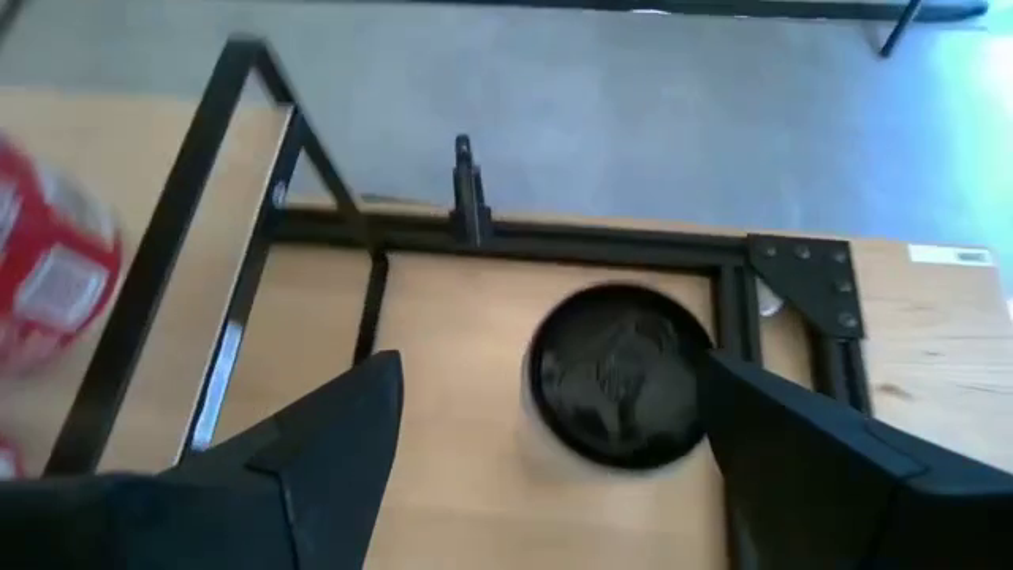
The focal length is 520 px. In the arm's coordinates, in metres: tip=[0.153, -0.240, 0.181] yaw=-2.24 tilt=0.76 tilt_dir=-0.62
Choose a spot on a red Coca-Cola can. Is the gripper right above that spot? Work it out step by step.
Red Coca-Cola can: pixel (60, 244)
Where the gripper would land: (538, 449)
Error right in the picture ≈ -0.134 m
Error up in the picture ≈ 0.038 m
Picture right, in the arm's axes = (cos(yaw), sin(yaw)) = (cos(-2.24), sin(-2.24)) = (-0.620, -0.784)
Picture up, in the arm's axes = (-sin(yaw), cos(yaw)) = (0.784, -0.620)
Move = error right × picture right + error up × picture up = -0.134 × (-0.620, -0.784) + 0.038 × (0.784, -0.620) = (0.113, 0.081) m
New position = tip + move = (0.153, -0.240) + (0.113, 0.081) = (0.266, -0.159) m
Distance to move = √(0.113² + 0.081²) = 0.139 m
Lined up (within 0.02 m)? 0.139 ≥ 0.02, so no
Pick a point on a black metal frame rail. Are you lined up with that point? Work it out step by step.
Black metal frame rail: pixel (730, 260)
Where the gripper would land: (538, 449)
Error right in the picture ≈ 0.120 m
Error up in the picture ≈ 0.110 m
Picture right, in the arm's axes = (cos(yaw), sin(yaw)) = (cos(-2.24), sin(-2.24)) = (-0.620, -0.784)
Picture up, in the arm's axes = (-sin(yaw), cos(yaw)) = (0.784, -0.620)
Move = error right × picture right + error up × picture up = 0.120 × (-0.620, -0.784) + 0.110 × (0.784, -0.620) = (0.012, -0.162) m
New position = tip + move = (0.153, -0.240) + (0.012, -0.162) = (0.165, -0.402) m
Distance to move = √(0.012² + (-0.162)²) = 0.162 m
Lined up (within 0.02 m)? 0.162 ≥ 0.02, so no
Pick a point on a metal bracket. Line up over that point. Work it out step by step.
Metal bracket: pixel (803, 263)
Where the gripper would land: (538, 449)
Error right in the picture ≈ 0.162 m
Error up in the picture ≈ 0.106 m
Picture right, in the arm's axes = (cos(yaw), sin(yaw)) = (cos(-2.24), sin(-2.24)) = (-0.620, -0.784)
Picture up, in the arm's axes = (-sin(yaw), cos(yaw)) = (0.784, -0.620)
Move = error right × picture right + error up × picture up = 0.162 × (-0.620, -0.784) + 0.106 × (0.784, -0.620) = (-0.017, -0.193) m
New position = tip + move = (0.153, -0.240) + (-0.017, -0.193) = (0.136, -0.433) m
Distance to move = √((-0.017)² + (-0.193)²) = 0.194 m
Lined up before the move (within 0.02 m)? 0.194 ≥ 0.02, so no
